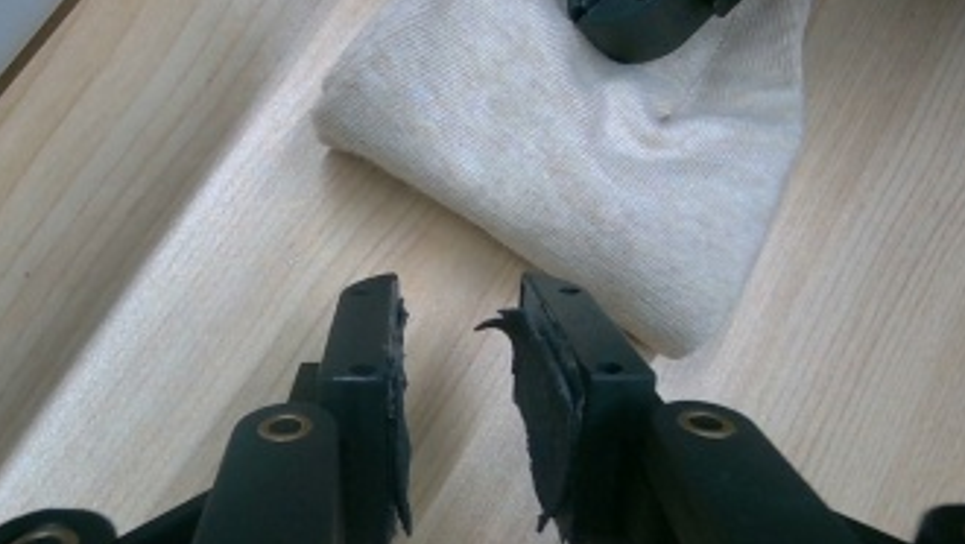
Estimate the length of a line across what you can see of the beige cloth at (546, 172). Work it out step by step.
True size ≈ 8.5 cm
Endpoints: (387, 172), (788, 172)
Apparent size = 788 - 387 = 401 px
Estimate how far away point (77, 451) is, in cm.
12.0
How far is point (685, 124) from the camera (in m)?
0.129
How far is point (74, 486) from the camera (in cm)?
11.8
